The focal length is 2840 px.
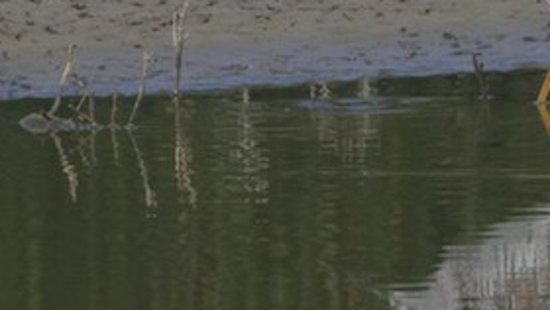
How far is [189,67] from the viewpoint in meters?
13.3

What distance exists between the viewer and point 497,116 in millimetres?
12098

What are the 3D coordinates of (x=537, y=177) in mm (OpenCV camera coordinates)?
(976, 84, 10571)

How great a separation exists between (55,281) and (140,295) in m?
0.35

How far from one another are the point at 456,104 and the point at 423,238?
9.58ft

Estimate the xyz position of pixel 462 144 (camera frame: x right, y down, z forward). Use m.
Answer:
(0.75, -0.04, 11.29)

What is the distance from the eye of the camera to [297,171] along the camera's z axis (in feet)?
35.1

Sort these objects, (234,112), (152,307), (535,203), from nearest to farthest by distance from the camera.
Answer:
(152,307) < (535,203) < (234,112)

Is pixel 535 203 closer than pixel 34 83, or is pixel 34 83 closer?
pixel 535 203

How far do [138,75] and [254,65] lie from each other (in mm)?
569

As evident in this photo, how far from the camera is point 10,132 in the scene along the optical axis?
11770 millimetres

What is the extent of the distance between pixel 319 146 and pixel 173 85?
1735mm

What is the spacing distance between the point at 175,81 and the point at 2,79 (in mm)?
905

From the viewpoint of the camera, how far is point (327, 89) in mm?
12832

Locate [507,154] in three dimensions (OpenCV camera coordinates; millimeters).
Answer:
(913, -4, 11132)

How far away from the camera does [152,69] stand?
518 inches

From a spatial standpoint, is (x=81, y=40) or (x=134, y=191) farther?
(x=81, y=40)

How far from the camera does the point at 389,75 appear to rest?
1318 centimetres

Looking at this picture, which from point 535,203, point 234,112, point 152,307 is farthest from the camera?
point 234,112

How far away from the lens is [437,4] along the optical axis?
14.4 metres

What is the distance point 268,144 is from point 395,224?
172cm

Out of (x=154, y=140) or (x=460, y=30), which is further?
(x=460, y=30)

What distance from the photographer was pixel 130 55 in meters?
13.5
